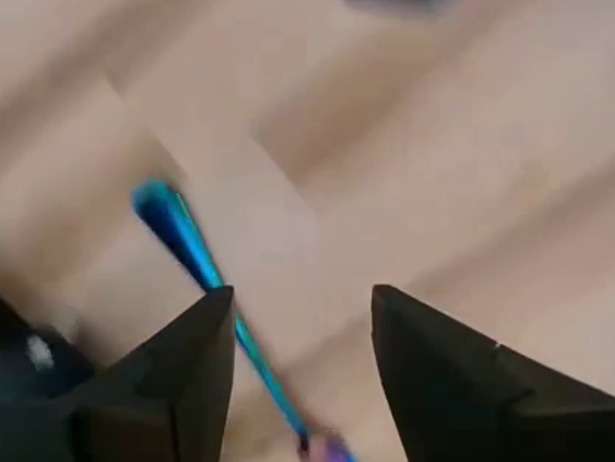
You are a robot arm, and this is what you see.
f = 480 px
Tell me: pixel (157, 381) or pixel (509, 247), which is nearer the camera?
Answer:
Pixel (157, 381)
How much more distant than pixel (255, 68) is pixel (326, 377) (inches)? No need to be exact.
Answer:
2 inches
Could you check if pixel (310, 319) is closer to the camera than 20 inches?
Answer:
Yes
what depth is pixel (366, 158) at
Measure in inches. No need to be exact.
Answer:
8 inches
How far away does pixel (463, 276) sit from the point where this was shot (inches)? No need to be exact.
Answer:
8 inches
Give the 3D distance separating pixel (366, 158) and pixel (255, 68). Measure in inches. No need to be exact.
Answer:
2 inches
Can you estimate how far pixel (326, 377) is from pixel (509, 247) (inches)? No need to be exact.
Answer:
4 inches
